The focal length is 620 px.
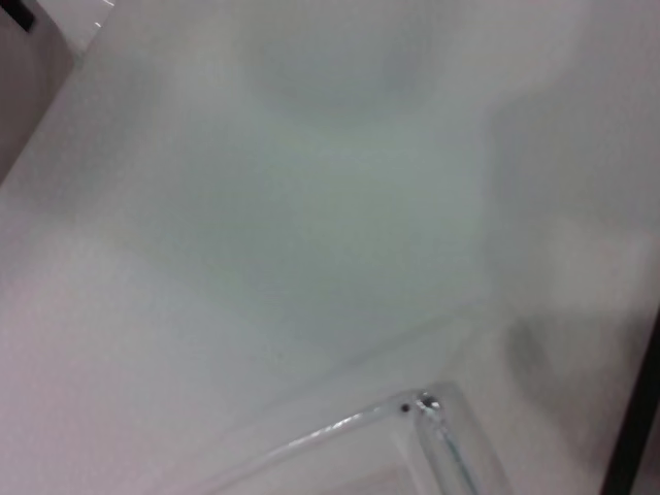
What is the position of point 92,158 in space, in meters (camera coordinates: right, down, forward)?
(-0.085, -0.031, 0.218)

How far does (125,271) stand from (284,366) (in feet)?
0.21

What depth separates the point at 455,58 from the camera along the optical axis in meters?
0.23

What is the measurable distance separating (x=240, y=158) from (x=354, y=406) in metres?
0.10

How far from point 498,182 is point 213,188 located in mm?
101

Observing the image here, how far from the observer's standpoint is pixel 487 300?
22.1 cm

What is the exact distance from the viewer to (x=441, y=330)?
0.22 m

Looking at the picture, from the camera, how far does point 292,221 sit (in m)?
0.22

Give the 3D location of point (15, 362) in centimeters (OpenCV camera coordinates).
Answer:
(-10.8, 3.8, 21.1)

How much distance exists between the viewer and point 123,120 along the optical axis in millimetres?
219

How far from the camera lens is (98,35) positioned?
0.22 metres

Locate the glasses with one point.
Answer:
(423, 405)

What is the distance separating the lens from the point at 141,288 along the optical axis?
215 mm

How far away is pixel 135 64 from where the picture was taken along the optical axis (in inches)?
8.71

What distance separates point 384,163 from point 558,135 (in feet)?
0.21
